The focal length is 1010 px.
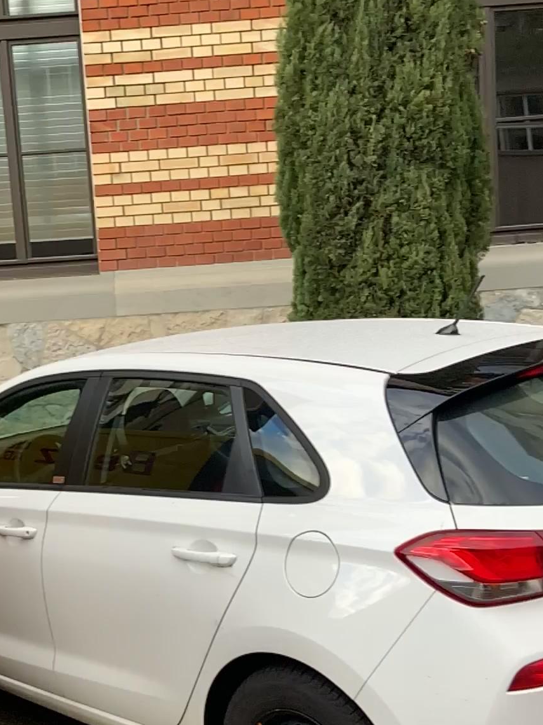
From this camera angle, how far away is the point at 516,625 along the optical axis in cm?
235

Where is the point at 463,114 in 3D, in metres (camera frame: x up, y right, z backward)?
(1.19, 0.92, -5.01)

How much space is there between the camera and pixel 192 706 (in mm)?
2906

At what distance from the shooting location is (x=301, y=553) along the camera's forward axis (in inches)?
104

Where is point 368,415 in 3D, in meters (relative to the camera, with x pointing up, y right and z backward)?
(-0.14, 0.25, -2.68)

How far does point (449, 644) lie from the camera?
7.73 feet

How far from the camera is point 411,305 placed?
499cm

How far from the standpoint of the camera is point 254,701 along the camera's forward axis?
2.73 m

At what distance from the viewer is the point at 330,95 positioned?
496 cm

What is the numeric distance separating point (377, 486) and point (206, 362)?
76 cm

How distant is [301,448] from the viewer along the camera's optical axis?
277 centimetres

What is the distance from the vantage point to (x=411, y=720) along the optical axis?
2372mm

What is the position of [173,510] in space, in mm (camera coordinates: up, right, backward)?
(-437, -290, -2971)

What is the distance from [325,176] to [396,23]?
77 centimetres
